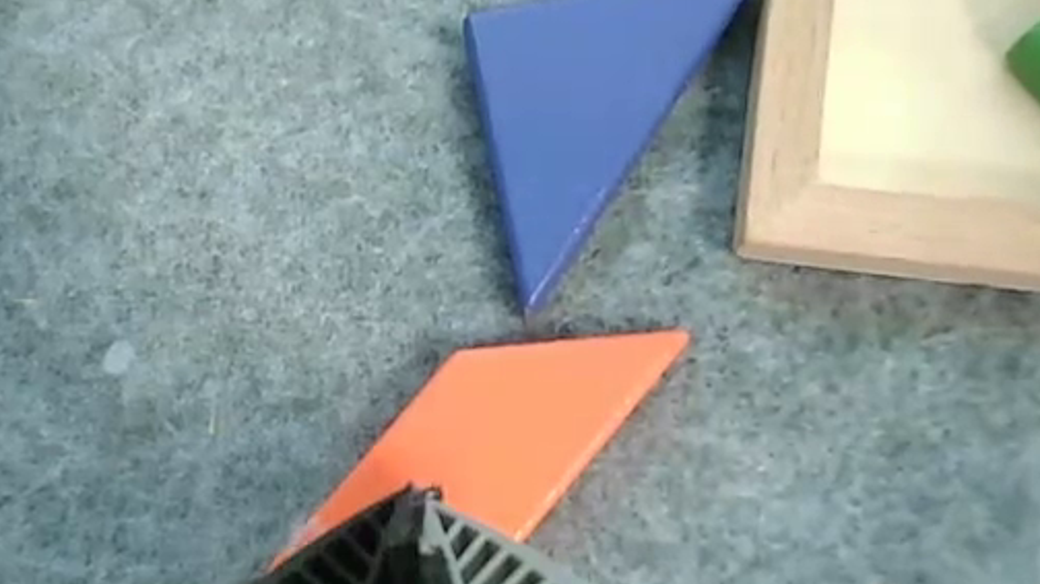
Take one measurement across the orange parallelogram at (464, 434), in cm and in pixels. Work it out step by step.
Actual size ≈ 2.5 cm
Endpoints: (417, 394), (550, 508)
Size in the image = √((550 - 417)² + (508 - 394)²) = 175 px
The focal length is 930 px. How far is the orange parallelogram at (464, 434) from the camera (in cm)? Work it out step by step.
Distance from the camera = focal length × actual size / size in the image = 930 × 2.5 / 175 = 13.3 cm
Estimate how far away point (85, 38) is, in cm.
15.9
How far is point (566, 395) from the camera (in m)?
0.13
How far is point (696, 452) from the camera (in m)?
0.14
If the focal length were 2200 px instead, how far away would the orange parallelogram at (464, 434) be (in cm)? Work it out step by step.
Distance from the camera = focal length × actual size / size in the image = 2200 × 2.5 / 175 = 31.4 cm
